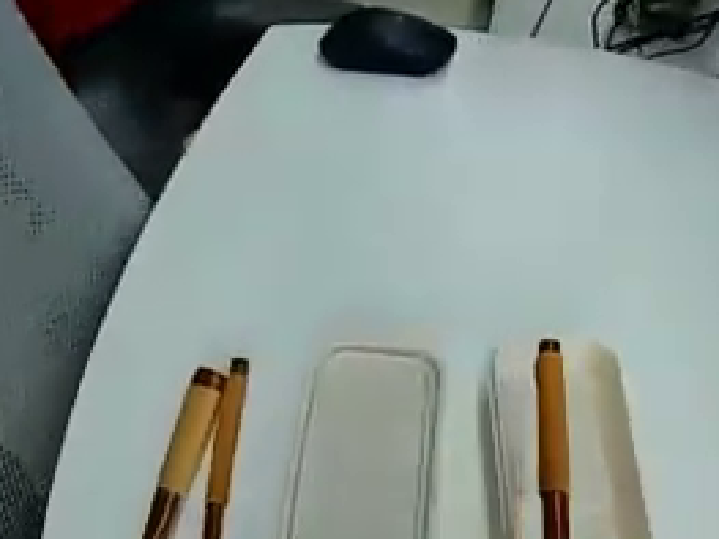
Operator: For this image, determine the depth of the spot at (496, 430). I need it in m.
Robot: 0.221 metres.
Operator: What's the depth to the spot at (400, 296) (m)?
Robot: 0.271 metres.
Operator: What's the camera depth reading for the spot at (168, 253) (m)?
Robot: 0.303 metres.
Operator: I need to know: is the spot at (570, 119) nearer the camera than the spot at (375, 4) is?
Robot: Yes.
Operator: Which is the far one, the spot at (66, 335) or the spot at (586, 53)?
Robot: The spot at (586, 53).
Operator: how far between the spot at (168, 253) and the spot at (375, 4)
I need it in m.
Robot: 2.464 metres.
